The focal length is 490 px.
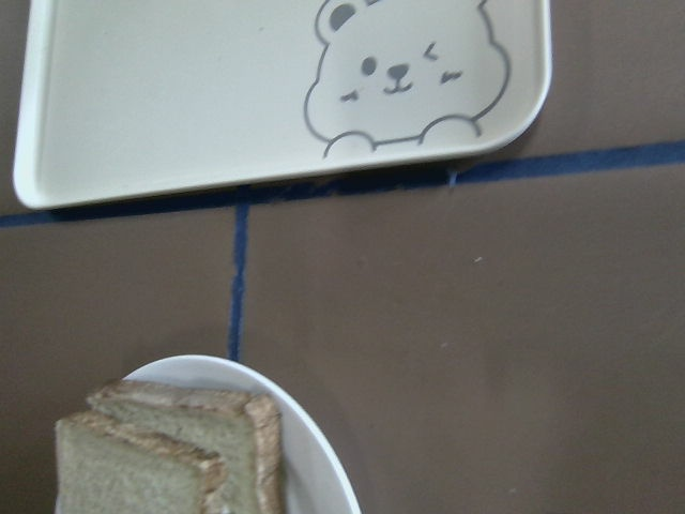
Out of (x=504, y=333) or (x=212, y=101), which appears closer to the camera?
(x=504, y=333)

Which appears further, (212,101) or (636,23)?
(212,101)

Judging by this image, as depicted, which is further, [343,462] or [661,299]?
[343,462]

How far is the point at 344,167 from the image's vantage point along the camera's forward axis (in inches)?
10.26

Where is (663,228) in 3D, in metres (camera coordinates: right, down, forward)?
(0.135, -0.011, 0.207)

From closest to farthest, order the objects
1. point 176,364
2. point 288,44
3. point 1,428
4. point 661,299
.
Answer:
point 661,299 < point 176,364 < point 288,44 < point 1,428

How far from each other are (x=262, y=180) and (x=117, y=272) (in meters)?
0.134

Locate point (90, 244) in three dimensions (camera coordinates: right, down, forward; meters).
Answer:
(-0.181, -0.008, 0.355)

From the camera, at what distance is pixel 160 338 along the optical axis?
316 mm

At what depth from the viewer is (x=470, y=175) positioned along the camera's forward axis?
0.800 ft

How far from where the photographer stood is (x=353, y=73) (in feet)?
0.910

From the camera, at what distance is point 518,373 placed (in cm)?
22.5

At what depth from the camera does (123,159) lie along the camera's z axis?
0.346 meters

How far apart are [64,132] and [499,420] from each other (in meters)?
0.366

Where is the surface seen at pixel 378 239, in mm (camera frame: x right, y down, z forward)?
(19, -8, 261)

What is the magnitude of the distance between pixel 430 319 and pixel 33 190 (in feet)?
1.050

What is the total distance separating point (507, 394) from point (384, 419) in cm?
6.2

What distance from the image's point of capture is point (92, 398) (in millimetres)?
265

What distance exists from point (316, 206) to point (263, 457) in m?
0.133

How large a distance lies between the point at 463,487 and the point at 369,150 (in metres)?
0.174

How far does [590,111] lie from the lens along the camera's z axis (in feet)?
0.732

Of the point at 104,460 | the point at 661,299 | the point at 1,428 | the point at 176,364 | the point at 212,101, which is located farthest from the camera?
the point at 1,428

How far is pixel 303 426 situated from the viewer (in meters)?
0.231
